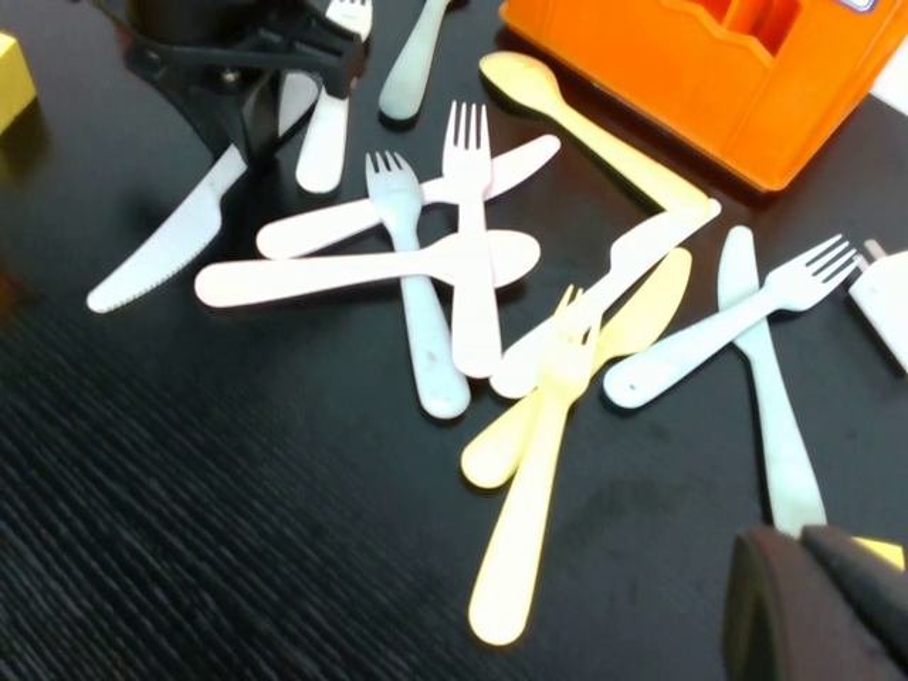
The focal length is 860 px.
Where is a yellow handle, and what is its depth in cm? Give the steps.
Position in the image: (660, 183)
Edge pixels: (557, 119), (708, 215)
Span in the image = √((708 − 557)² + (215 − 119)²) = 179 px
True span ≈ 9.8 cm
Depth = focal length × true span / span in the image = 860 × 9.8 / 179 = 47.1 cm
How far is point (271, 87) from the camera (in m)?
0.398
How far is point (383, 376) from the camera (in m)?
0.377
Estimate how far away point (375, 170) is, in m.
0.437
